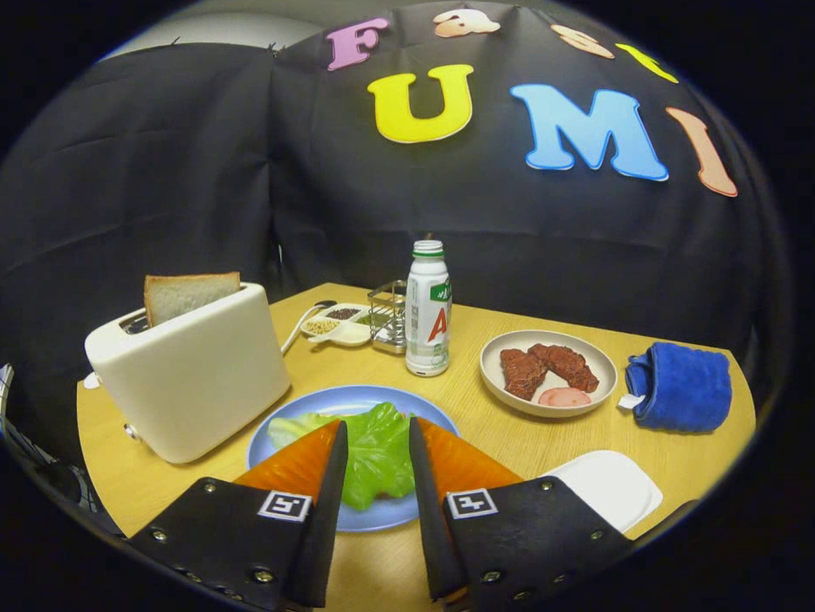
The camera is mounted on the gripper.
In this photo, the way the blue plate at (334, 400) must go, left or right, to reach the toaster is left.
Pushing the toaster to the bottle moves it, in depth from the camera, farther
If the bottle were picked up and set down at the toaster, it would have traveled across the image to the left.
